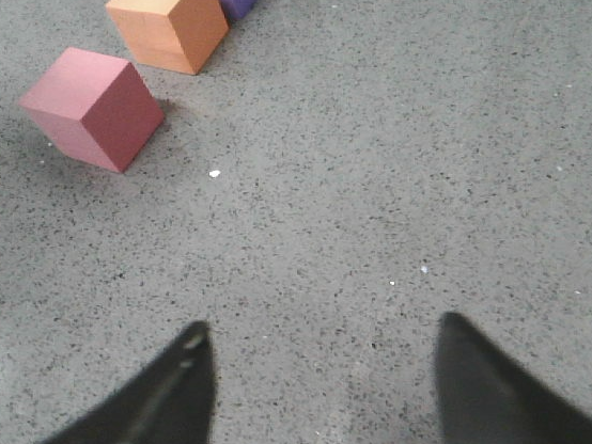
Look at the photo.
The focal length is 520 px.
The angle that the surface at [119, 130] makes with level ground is 90°.
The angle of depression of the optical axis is 56°.
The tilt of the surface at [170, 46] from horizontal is 89°.
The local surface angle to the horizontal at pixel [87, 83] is 1°.
